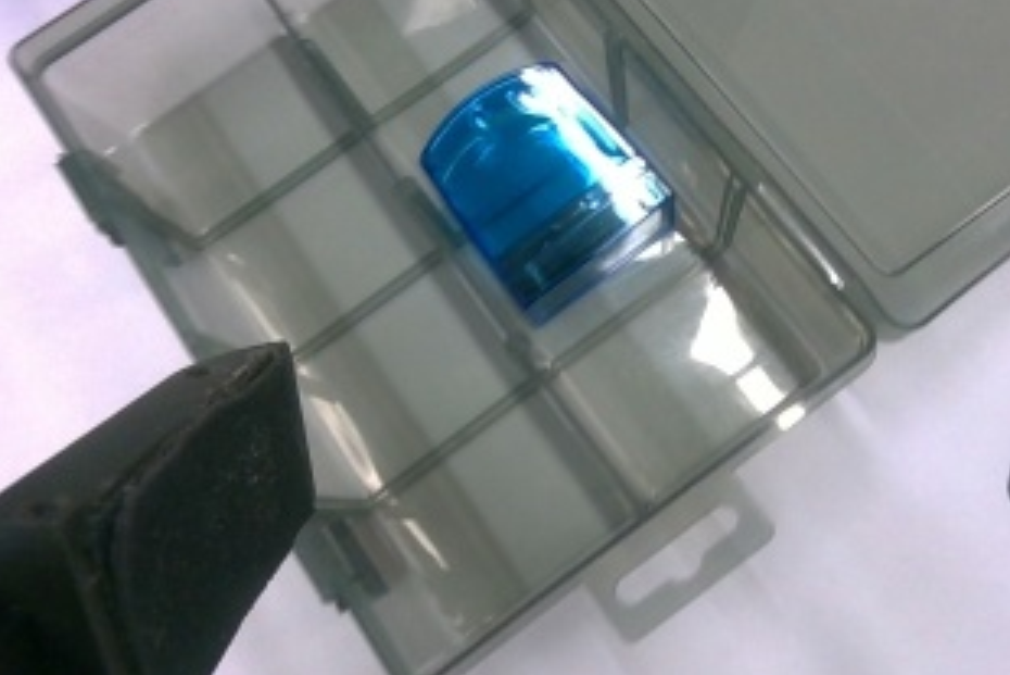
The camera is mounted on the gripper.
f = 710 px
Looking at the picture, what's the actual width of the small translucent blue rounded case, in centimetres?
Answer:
4.8 centimeters.
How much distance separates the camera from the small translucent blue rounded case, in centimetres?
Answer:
18.4 centimeters.
